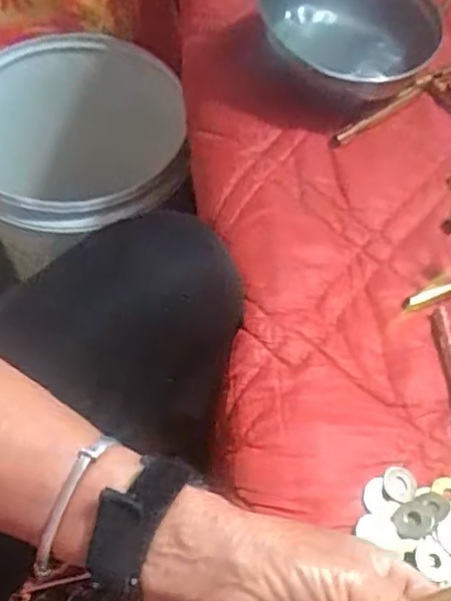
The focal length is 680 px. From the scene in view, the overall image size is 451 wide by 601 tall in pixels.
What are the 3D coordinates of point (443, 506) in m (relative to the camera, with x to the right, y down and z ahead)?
(0.123, 0.116, 0.363)

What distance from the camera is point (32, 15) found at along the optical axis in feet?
2.871

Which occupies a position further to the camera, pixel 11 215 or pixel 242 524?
pixel 11 215

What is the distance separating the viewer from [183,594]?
0.284 metres

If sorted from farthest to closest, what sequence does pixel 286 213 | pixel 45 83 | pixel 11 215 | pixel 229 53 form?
pixel 45 83, pixel 11 215, pixel 229 53, pixel 286 213

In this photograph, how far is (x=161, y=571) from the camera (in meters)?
0.289

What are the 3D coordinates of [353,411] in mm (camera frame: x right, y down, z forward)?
(77, 68, 400)

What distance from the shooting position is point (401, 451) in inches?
15.30

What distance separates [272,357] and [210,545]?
156 mm

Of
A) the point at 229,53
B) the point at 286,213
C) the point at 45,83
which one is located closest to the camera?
the point at 286,213

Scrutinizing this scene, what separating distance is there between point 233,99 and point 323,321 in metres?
0.222

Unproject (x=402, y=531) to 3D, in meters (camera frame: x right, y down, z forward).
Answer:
(0.098, 0.128, 0.355)

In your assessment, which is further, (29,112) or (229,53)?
(29,112)

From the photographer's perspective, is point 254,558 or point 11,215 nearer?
point 254,558

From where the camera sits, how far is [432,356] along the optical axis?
426 millimetres

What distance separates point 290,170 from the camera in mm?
515

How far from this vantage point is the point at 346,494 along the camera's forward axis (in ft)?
1.215

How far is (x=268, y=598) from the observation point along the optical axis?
27.4 centimetres

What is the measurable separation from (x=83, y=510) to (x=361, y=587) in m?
0.128

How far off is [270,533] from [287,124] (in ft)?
1.130

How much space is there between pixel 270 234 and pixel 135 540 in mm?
247

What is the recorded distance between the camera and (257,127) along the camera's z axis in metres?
0.545
